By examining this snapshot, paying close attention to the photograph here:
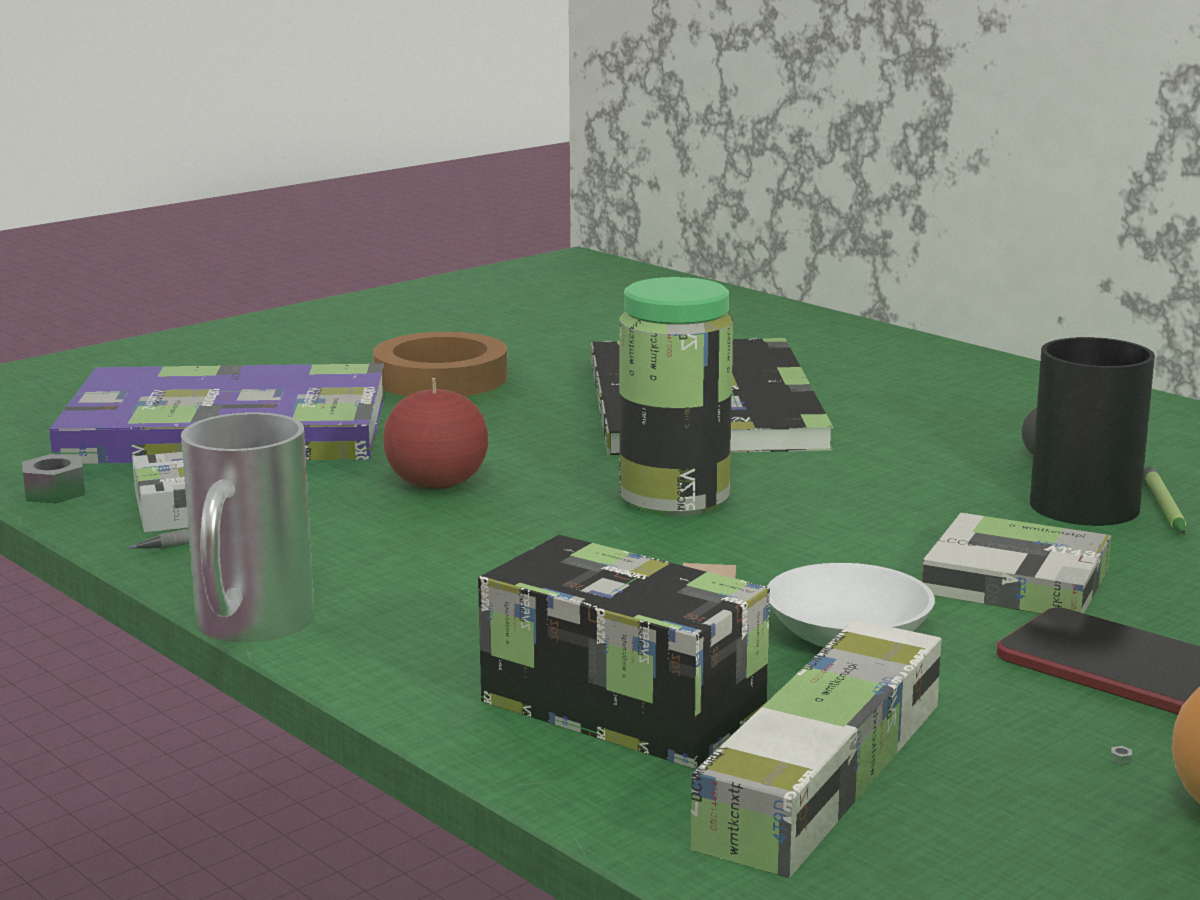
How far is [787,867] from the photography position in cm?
82.1

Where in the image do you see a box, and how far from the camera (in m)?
(814, 748), 0.852 m

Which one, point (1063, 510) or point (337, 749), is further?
point (1063, 510)

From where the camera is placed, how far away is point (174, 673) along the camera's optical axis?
2.777 metres

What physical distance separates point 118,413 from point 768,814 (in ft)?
2.335

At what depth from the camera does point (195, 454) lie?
1.027 m

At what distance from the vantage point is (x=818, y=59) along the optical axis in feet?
5.516

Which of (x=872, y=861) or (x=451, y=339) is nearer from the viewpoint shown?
(x=872, y=861)

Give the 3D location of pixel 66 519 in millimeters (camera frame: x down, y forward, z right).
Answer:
(45, 1236, -347)

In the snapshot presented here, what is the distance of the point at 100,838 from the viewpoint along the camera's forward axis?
7.668ft

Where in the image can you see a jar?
(675, 396)

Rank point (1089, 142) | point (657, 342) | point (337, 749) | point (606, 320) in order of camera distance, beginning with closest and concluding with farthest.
point (337, 749) → point (657, 342) → point (1089, 142) → point (606, 320)

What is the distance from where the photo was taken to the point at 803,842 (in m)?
0.831

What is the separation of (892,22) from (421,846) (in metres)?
1.197

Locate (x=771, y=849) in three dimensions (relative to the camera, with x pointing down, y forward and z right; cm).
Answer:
(17.3, 82.3, 7.4)

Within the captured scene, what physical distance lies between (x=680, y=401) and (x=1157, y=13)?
520 millimetres

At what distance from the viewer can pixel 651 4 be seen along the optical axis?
5.976ft

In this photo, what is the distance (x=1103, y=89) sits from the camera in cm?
147.3

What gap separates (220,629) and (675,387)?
12.93 inches
